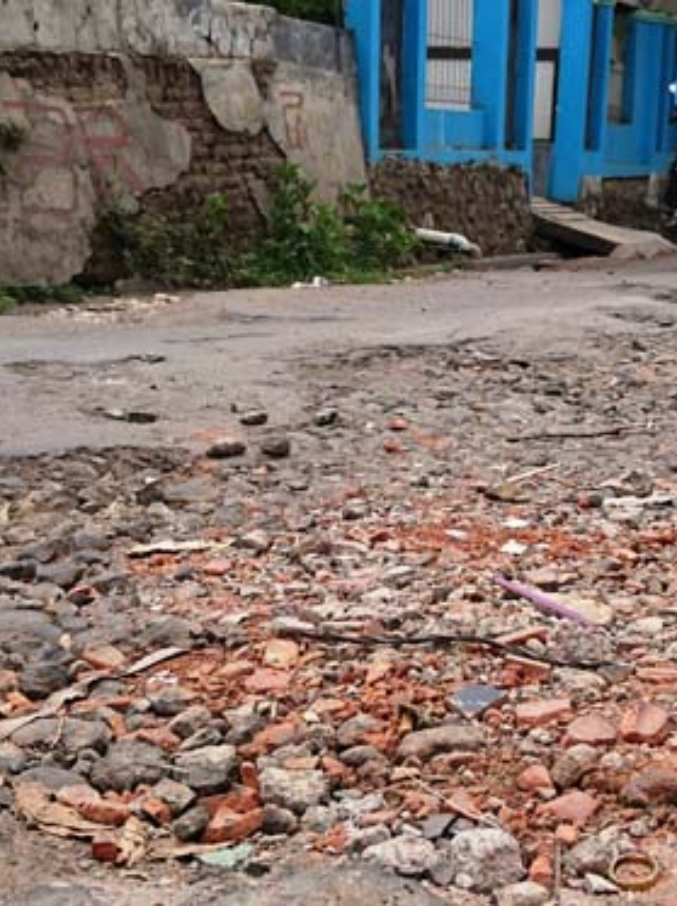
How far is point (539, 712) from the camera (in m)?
2.18
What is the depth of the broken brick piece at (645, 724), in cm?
212.7
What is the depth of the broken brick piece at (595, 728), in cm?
210.7
